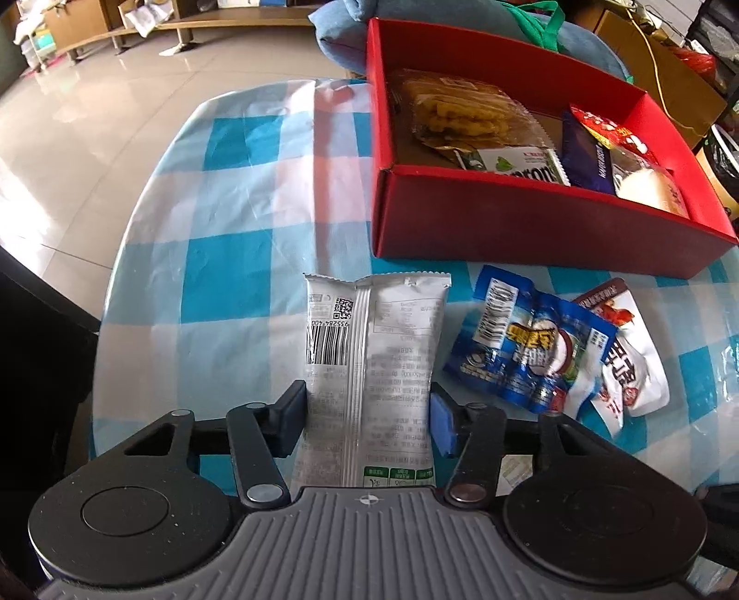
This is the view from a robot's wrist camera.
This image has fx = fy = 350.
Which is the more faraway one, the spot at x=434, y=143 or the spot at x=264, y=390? The spot at x=434, y=143.
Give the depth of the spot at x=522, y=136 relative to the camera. 0.202 m.
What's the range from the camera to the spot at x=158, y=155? 0.545 m.
